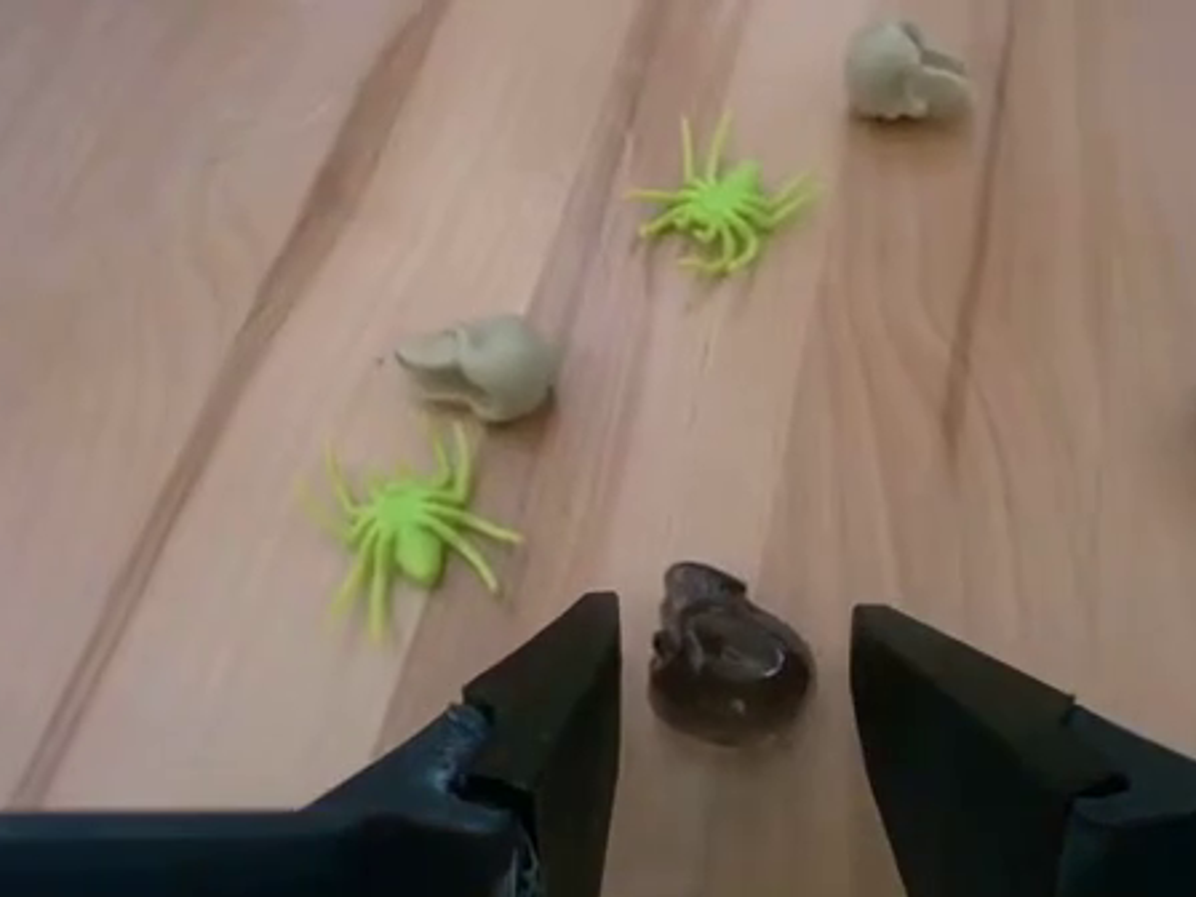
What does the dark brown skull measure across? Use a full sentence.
The dark brown skull measures 2.2 cm across.
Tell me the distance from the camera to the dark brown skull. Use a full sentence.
The distance from the camera to the dark brown skull is 10.9 cm.
